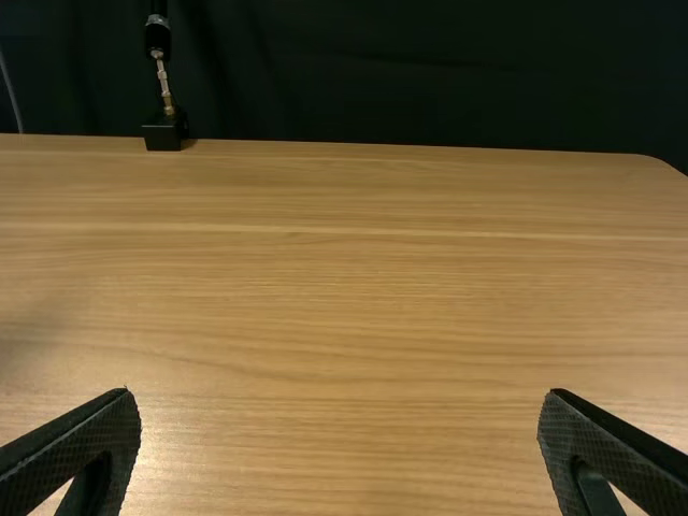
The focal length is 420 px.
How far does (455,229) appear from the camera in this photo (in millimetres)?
424

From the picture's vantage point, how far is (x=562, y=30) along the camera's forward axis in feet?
1.932

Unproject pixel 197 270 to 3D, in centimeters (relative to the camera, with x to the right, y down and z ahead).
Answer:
(-12.1, 0.9, 36.0)

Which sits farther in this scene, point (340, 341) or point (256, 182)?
point (256, 182)

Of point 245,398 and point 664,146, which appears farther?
point 664,146

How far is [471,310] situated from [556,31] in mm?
495

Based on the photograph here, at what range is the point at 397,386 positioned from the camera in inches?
10.64

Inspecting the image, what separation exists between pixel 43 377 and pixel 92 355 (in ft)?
0.099

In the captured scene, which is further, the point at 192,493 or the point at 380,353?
the point at 380,353

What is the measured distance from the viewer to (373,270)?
36.7 centimetres

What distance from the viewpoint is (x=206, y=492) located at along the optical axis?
21.4 centimetres

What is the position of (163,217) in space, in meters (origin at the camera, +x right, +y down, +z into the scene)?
(-0.178, -0.043, 0.427)

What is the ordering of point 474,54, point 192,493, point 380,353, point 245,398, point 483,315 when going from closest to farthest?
point 192,493 → point 245,398 → point 380,353 → point 483,315 → point 474,54

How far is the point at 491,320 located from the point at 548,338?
4.2 centimetres

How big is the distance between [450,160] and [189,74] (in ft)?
1.424

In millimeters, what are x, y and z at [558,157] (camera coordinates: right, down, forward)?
(313, -145, 585)

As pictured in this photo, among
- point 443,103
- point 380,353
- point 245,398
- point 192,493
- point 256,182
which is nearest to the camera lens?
point 192,493

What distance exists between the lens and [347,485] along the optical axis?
0.720 ft

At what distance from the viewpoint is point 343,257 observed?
381 mm

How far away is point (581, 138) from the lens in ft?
2.194

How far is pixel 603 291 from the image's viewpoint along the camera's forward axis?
0.353 metres

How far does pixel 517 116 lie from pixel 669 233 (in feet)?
1.015

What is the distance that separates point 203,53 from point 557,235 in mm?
570
